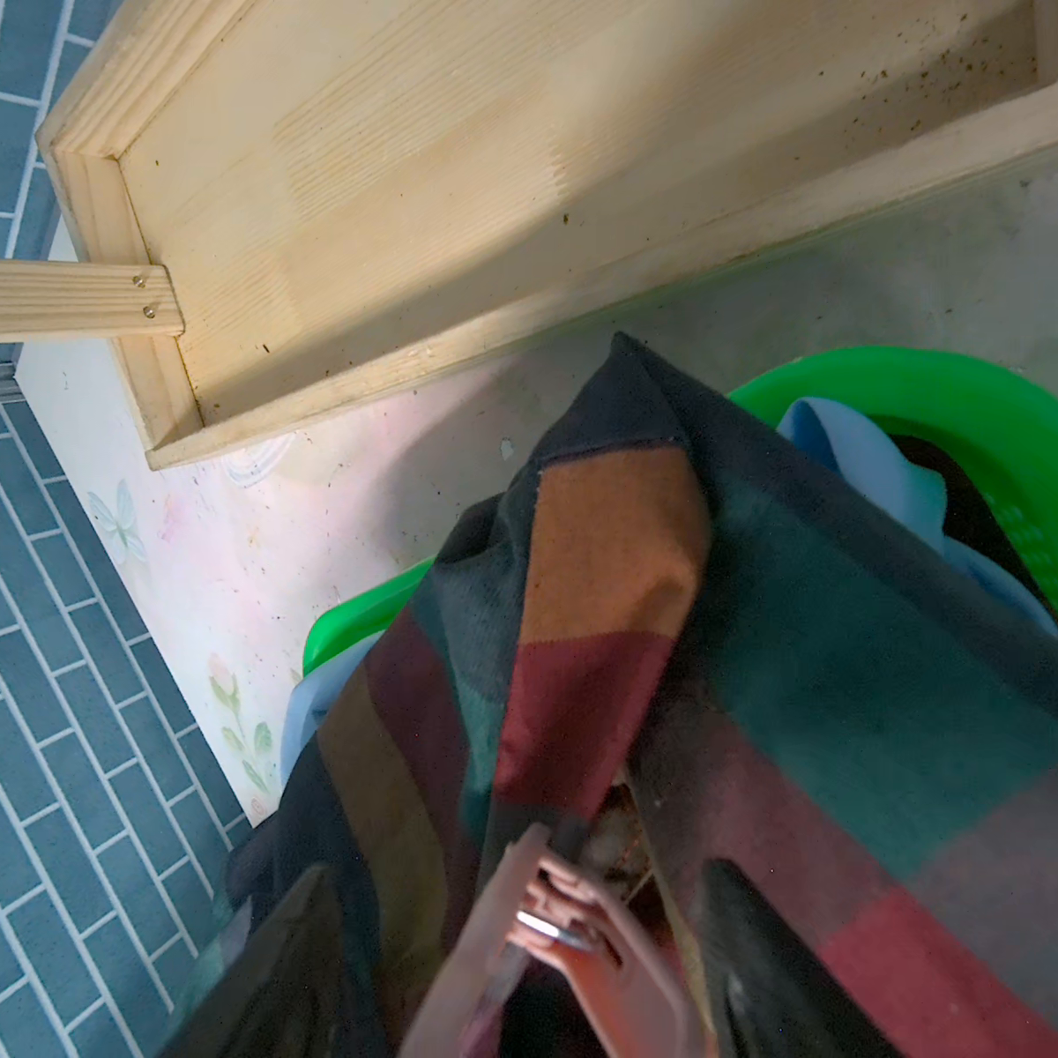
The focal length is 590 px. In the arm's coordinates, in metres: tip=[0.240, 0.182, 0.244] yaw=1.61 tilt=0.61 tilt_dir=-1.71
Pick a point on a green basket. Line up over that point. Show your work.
Green basket: pixel (1047, 479)
Where the gripper would land: (794, 509)
Gap right in the image ≈ 0.071 m
Gap up in the image ≈ 0.042 m
Image right, in the arm's axes = (cos(yaw), sin(yaw)) = (cos(1.61), sin(1.61)) = (-0.039, 0.999)
Image up, in the arm's axes = (-sin(yaw), cos(yaw)) = (-0.999, -0.039)
Move = gap right · image right + gap up · image up = 0.071 · (-0.039, 0.999) + 0.042 · (-0.999, -0.039) = (-0.045, 0.069) m
Target = tip + move = (0.240, 0.182) + (-0.045, 0.069) = (0.195, 0.251) m
Distance to move = √((-0.045)² + 0.069²) = 0.082 m
Lined up already (within 0.02 m)? 0.082 ≥ 0.02, so no
